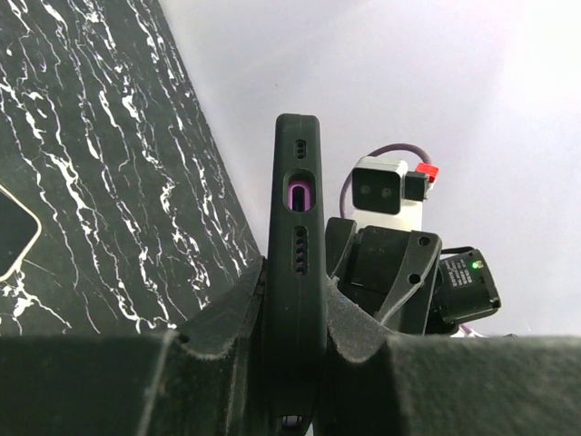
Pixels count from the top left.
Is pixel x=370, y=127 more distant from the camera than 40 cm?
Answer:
yes
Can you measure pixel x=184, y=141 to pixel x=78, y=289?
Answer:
36.5 cm
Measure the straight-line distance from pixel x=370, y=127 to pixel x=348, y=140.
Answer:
4.9 cm
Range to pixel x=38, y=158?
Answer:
39.0 cm
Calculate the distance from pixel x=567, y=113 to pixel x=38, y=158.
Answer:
76.5 cm
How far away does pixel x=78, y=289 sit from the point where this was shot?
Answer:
37.6 cm
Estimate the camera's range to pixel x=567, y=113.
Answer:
64.4 cm
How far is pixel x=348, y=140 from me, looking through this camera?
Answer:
76.4 cm
